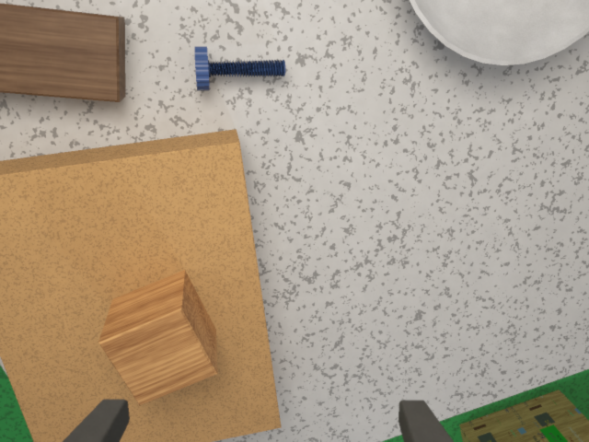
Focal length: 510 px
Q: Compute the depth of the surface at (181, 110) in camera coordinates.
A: 36.8 centimeters
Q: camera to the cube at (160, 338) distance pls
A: 31.8 centimeters
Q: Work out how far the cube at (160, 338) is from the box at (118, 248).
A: 7.4 centimeters
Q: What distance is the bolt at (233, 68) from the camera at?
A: 34.6 centimeters
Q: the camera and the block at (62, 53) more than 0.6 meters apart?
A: nope
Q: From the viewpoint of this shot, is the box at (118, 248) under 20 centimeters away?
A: nope
